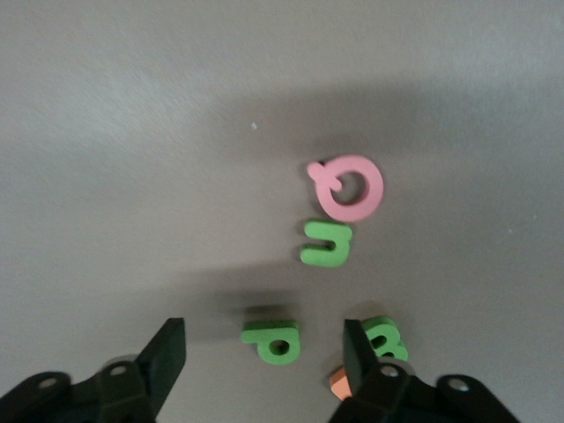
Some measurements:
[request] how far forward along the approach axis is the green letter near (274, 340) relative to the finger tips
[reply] Around 31 millimetres.
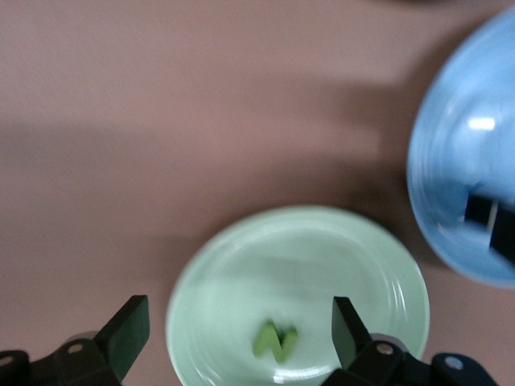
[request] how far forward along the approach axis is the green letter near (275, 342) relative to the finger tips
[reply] Around 80 millimetres.
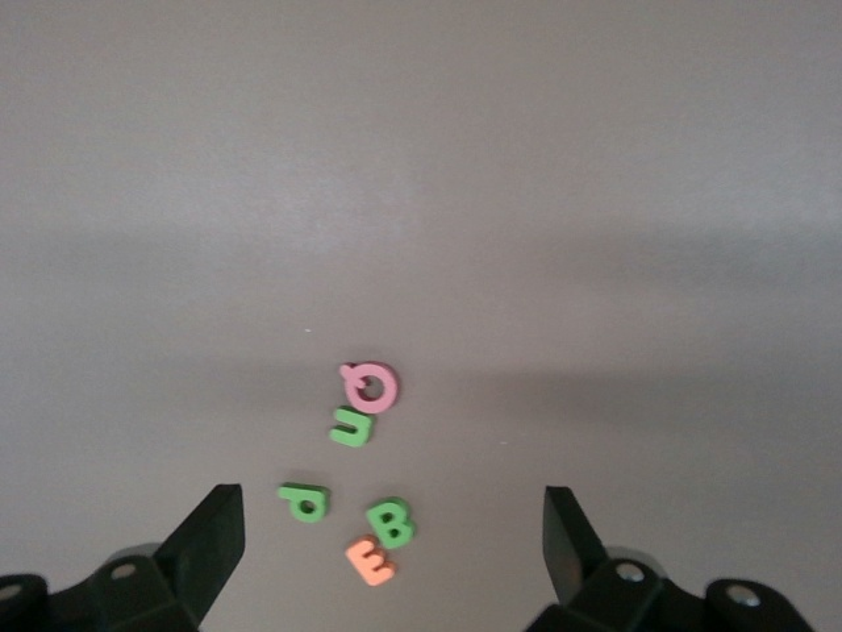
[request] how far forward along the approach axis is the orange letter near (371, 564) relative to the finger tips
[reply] Around 171 millimetres.
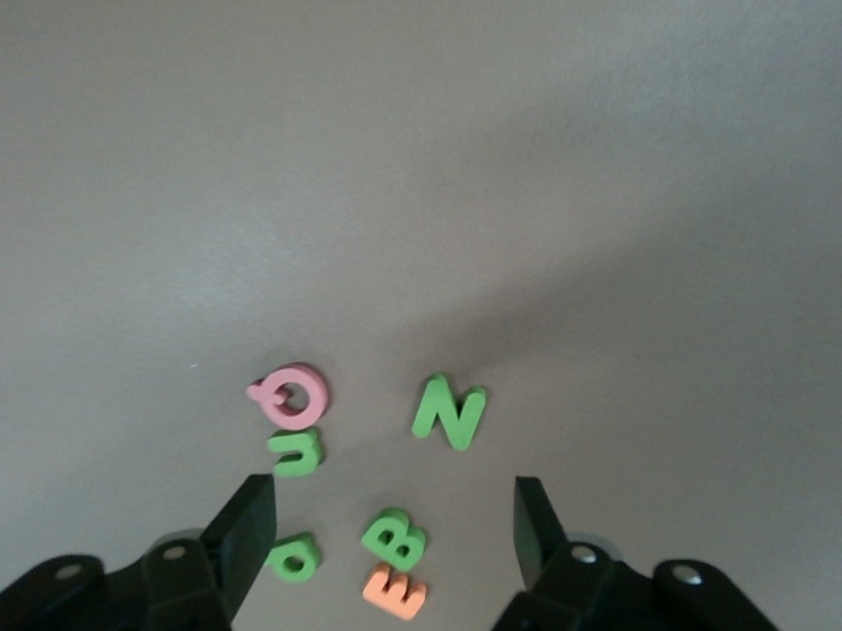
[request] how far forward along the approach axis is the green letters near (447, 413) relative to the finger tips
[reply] Around 87 millimetres.
